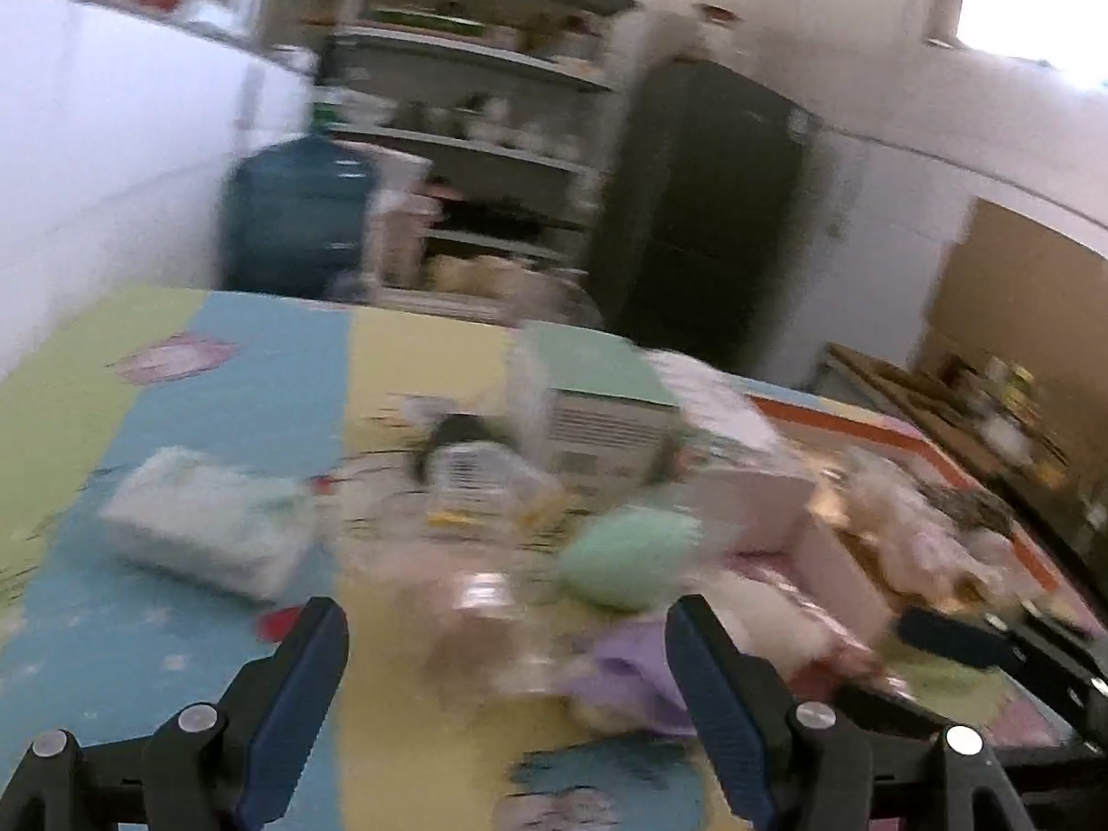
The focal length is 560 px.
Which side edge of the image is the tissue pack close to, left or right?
left
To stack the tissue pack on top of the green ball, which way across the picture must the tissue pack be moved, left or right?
right
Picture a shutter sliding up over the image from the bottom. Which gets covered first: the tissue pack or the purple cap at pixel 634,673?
the purple cap
